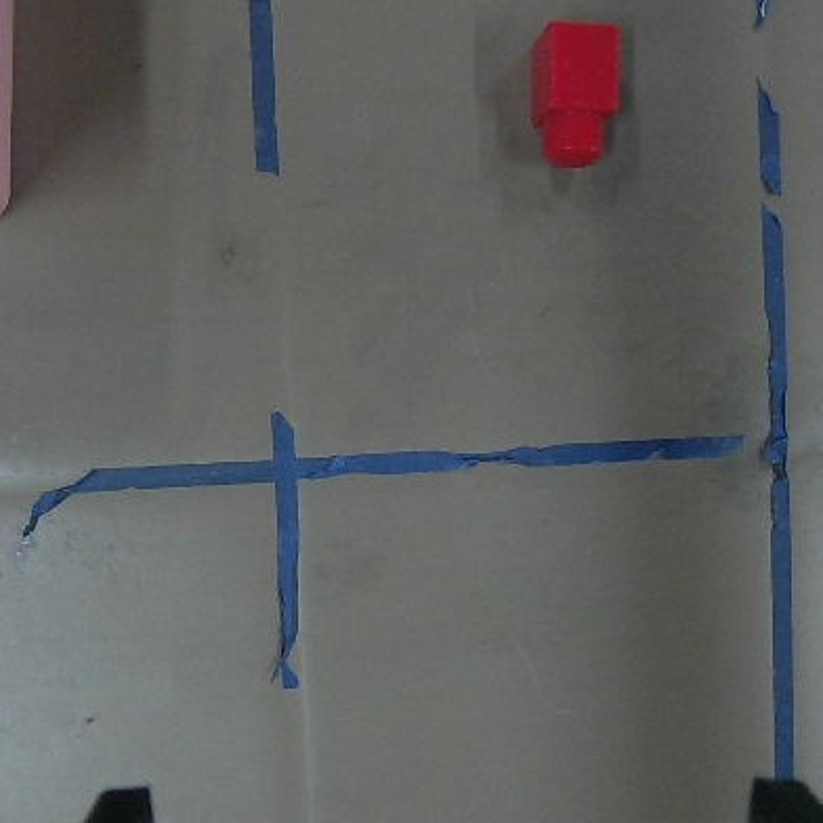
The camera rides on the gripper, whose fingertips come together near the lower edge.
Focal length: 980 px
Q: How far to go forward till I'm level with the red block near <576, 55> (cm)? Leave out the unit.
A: 28.5
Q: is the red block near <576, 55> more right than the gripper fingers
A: yes
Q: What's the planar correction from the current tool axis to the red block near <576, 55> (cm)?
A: right by 7.4 / up by 19.9
